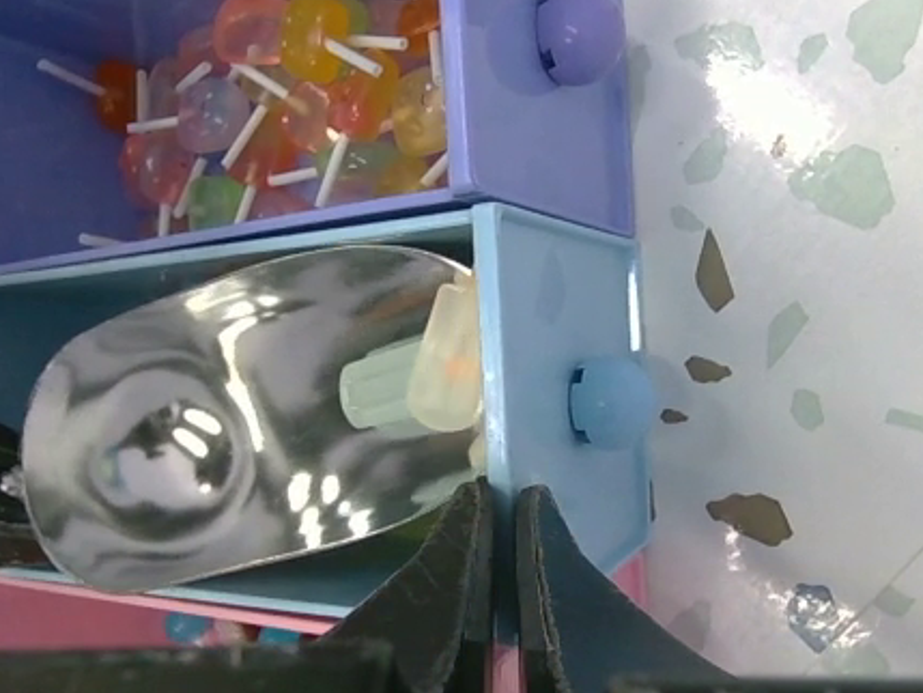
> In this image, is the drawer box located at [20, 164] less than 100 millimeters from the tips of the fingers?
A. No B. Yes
A
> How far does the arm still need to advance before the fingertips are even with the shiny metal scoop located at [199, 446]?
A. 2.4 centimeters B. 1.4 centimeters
A
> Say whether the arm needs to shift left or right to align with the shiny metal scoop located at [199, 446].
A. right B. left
B
